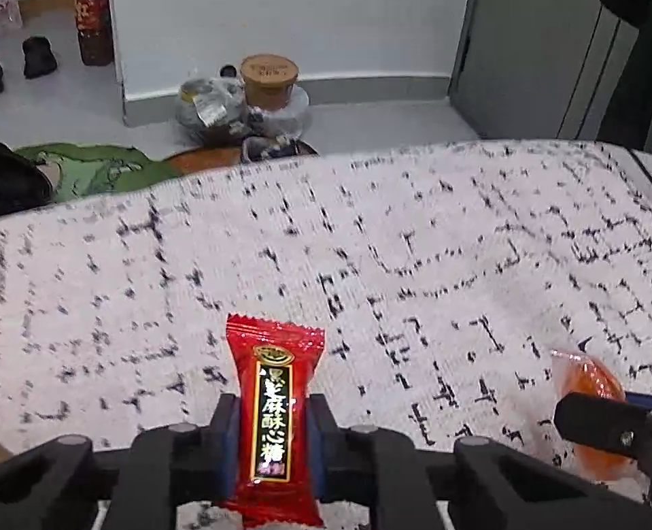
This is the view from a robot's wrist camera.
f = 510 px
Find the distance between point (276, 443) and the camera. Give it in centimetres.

13.5 centimetres

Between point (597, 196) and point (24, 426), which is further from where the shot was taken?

point (597, 196)

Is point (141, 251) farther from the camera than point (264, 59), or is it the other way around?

point (264, 59)

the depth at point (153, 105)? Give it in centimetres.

119.0 centimetres

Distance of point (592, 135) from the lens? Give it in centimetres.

97.3 centimetres

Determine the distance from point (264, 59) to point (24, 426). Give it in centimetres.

111.2 centimetres

